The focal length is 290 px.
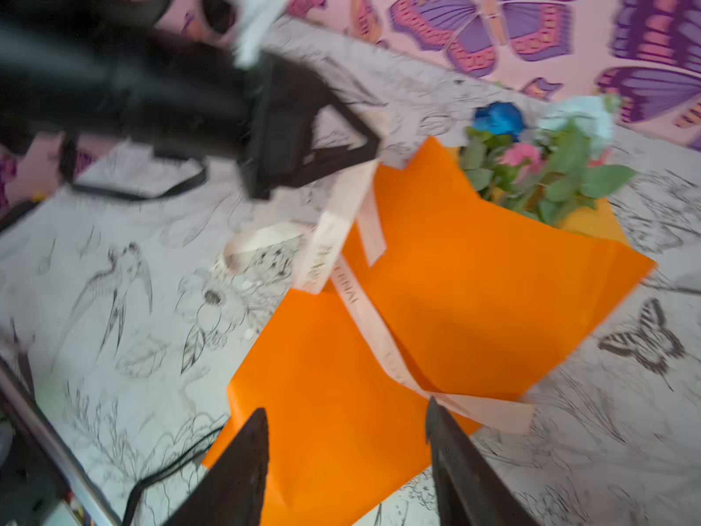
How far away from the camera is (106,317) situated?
35.1 centimetres

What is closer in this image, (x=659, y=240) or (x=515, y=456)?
(x=515, y=456)

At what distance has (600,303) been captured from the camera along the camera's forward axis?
29.4 centimetres

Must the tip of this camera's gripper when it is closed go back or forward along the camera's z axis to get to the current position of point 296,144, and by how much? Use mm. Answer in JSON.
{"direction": "forward", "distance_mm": 52}

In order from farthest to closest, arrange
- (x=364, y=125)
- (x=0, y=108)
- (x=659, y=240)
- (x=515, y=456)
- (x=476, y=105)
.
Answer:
(x=476, y=105) > (x=659, y=240) > (x=515, y=456) > (x=364, y=125) > (x=0, y=108)

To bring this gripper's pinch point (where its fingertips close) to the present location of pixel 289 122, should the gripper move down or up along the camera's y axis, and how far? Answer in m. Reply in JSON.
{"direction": "up", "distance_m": 0.111}

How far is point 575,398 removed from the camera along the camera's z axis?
29.2cm

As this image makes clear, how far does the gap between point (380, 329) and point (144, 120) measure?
0.247 m

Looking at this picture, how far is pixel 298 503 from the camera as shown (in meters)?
0.233

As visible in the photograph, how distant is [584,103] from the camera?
322 mm

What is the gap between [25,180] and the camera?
458mm

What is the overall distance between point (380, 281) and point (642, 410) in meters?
0.269

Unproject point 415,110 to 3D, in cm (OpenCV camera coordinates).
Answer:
(10.6, -23.4, 47.9)

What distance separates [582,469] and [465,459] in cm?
29.2

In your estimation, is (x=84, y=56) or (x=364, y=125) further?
(x=364, y=125)

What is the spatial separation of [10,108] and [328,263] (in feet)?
0.646

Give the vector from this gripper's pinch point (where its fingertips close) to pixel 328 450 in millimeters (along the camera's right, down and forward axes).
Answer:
(-16, 97, 154)

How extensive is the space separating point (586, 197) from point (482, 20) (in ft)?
1.064

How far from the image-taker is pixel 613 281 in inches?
11.60

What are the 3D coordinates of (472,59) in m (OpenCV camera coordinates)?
(0.216, -0.337, 0.518)

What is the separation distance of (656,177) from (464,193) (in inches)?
11.20

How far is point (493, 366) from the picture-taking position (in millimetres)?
291

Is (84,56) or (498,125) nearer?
(84,56)

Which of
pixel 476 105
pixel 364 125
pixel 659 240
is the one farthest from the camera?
pixel 476 105

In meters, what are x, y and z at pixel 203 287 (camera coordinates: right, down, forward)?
(-0.179, 0.028, 0.361)

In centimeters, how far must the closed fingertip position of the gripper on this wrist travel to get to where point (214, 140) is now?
13.8

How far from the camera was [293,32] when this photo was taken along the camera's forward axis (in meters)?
0.597
